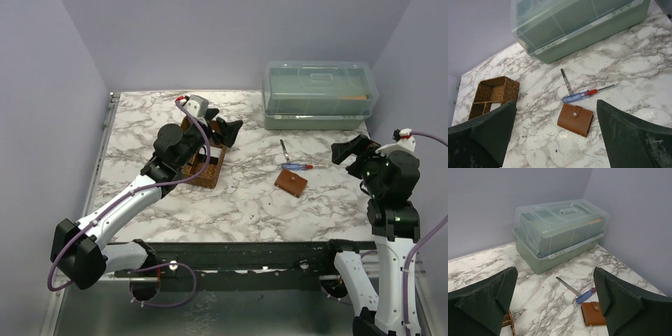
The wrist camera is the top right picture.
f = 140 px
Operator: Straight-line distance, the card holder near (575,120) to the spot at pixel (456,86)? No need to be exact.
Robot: Roughly 90 centimetres.
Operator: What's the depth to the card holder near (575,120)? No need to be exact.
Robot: Roughly 43 centimetres.
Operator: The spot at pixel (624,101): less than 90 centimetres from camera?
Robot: Yes.
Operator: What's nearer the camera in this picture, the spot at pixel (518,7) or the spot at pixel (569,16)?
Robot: The spot at pixel (569,16).
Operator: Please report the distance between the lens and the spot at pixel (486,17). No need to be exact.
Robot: Roughly 61 centimetres.
